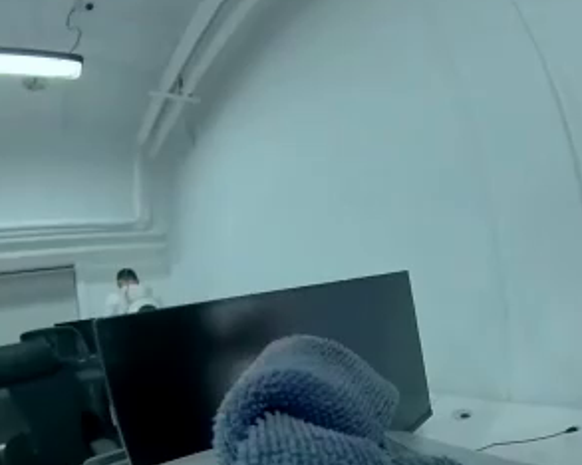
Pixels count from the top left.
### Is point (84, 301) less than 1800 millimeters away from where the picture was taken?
no

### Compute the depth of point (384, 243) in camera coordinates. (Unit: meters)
Somewhere near 1.142 meters.

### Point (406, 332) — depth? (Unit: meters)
Point (406, 332) sits about 0.602 meters away.

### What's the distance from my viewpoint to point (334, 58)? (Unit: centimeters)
139.7 centimeters.

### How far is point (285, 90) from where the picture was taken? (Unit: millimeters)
1695 millimeters, roughly.

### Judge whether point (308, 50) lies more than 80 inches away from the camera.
no

